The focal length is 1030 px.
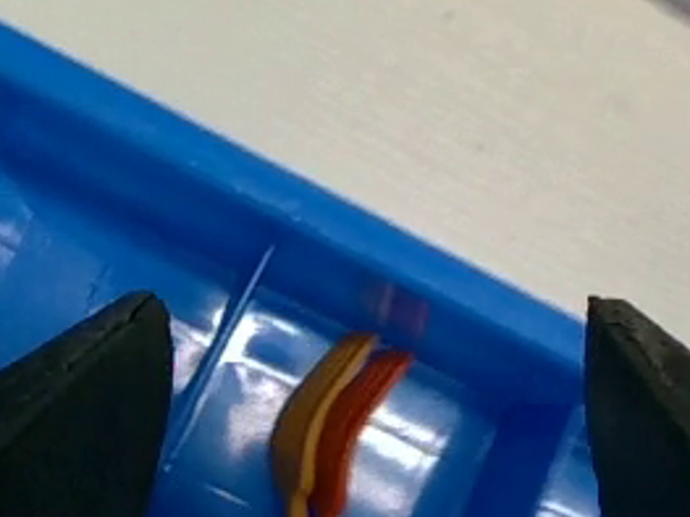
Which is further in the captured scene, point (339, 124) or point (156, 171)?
point (339, 124)

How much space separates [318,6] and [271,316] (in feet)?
0.32

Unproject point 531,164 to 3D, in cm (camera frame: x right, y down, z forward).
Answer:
(5.8, -2.9, 31.7)

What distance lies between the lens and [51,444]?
0.11m

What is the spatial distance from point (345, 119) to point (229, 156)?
99 mm

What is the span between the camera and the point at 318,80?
0.31 m

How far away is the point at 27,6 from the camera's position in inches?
11.80

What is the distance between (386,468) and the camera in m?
0.29

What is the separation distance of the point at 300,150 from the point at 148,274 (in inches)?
2.25

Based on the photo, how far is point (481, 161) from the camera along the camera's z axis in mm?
314

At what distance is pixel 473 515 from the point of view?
0.28 metres

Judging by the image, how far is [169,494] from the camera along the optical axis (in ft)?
0.92

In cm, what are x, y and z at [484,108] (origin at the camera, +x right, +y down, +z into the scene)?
(4.3, -4.7, 31.7)

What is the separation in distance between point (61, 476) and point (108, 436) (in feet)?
0.05

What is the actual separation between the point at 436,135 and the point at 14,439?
0.23m

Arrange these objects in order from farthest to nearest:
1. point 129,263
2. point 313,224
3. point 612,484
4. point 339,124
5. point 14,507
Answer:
point 339,124
point 129,263
point 313,224
point 612,484
point 14,507

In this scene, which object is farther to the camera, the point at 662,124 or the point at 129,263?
the point at 662,124

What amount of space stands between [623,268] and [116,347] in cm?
22.1

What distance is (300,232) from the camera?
0.22 m

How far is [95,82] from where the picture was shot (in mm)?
214

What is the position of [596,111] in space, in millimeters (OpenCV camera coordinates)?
(81, -47, 324)

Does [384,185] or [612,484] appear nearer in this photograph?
[612,484]

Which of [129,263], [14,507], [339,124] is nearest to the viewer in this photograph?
[14,507]
